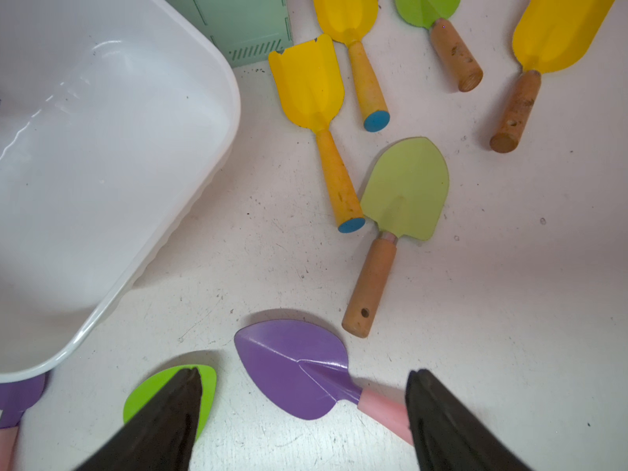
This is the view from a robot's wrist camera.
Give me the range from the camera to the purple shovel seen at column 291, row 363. 23.1 centimetres
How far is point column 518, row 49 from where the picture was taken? 28.3 centimetres
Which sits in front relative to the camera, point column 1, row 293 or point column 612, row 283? point column 1, row 293
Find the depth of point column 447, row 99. 28.6 centimetres
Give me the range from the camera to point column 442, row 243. 25.4 centimetres
